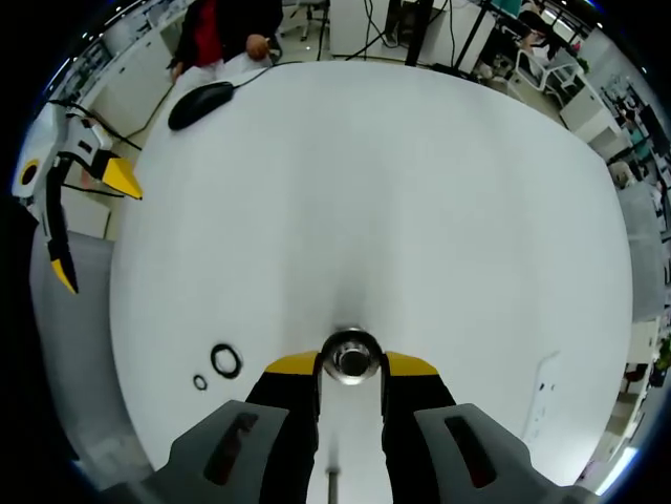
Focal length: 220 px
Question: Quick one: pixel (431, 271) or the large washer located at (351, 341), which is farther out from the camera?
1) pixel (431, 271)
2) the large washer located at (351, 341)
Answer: 1)

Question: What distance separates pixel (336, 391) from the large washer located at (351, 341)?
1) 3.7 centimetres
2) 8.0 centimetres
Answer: 2)

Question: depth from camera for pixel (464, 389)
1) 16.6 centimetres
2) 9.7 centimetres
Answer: 1)

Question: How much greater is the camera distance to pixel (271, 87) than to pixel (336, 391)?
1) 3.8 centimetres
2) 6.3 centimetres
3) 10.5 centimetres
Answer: 2)

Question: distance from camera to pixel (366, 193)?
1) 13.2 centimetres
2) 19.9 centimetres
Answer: 2)

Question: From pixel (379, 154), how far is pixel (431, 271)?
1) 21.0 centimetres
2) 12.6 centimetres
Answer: 2)

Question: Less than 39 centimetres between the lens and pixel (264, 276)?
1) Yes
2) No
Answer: 1)

